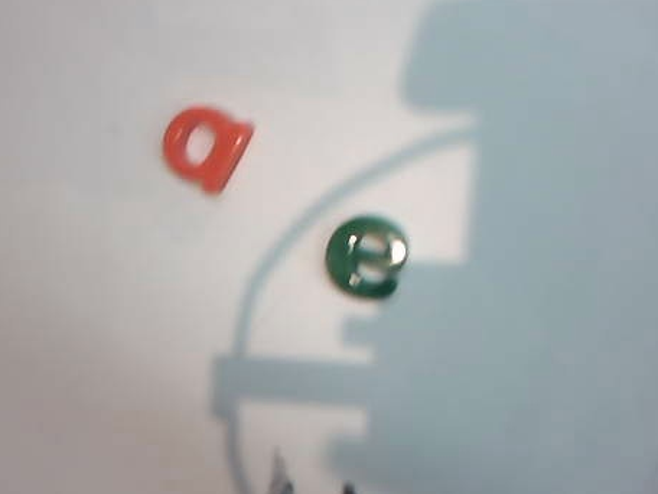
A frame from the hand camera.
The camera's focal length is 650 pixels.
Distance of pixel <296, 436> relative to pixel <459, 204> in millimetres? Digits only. 84
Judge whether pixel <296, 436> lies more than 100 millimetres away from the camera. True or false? True
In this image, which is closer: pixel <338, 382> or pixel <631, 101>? pixel <631, 101>
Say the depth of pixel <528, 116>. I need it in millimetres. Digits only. 170
